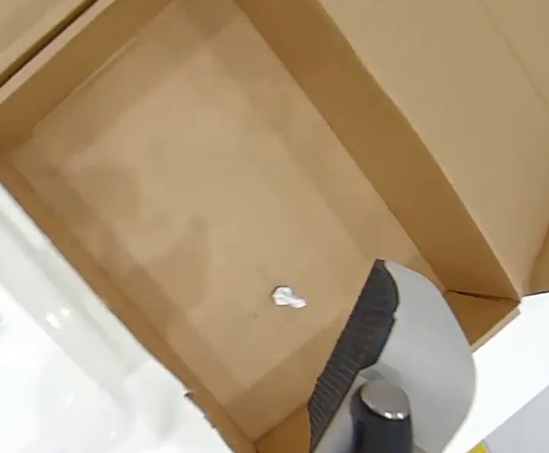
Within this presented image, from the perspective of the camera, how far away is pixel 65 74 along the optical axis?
271 mm

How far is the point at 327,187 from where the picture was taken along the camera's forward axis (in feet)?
1.174

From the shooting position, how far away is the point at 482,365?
40.4 centimetres

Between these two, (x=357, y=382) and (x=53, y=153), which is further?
(x=53, y=153)

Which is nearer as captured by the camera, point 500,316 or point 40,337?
point 40,337

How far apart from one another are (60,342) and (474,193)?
12.33 inches

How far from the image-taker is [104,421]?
1.032ft

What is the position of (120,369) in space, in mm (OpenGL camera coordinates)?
(-123, -113, -317)

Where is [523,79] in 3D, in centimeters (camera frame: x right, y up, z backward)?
(20.5, 12.3, -43.5)

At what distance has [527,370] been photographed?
419 mm

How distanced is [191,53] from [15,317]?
23.9 centimetres

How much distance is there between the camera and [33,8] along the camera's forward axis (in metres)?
0.291

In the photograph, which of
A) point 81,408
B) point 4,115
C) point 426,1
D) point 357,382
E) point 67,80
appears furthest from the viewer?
point 426,1

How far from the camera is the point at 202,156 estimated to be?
33.0 centimetres

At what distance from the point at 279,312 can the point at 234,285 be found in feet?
0.141

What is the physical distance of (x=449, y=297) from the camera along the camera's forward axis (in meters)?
0.381

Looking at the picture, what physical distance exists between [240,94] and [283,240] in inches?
4.47

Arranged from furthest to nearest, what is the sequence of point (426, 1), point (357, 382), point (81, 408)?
1. point (426, 1)
2. point (81, 408)
3. point (357, 382)

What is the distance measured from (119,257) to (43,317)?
3.02 inches

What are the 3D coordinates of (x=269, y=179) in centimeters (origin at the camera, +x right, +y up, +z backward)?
(-0.9, 3.5, -34.5)

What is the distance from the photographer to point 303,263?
35.4cm

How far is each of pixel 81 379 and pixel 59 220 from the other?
0.419 feet

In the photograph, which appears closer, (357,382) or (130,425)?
(357,382)
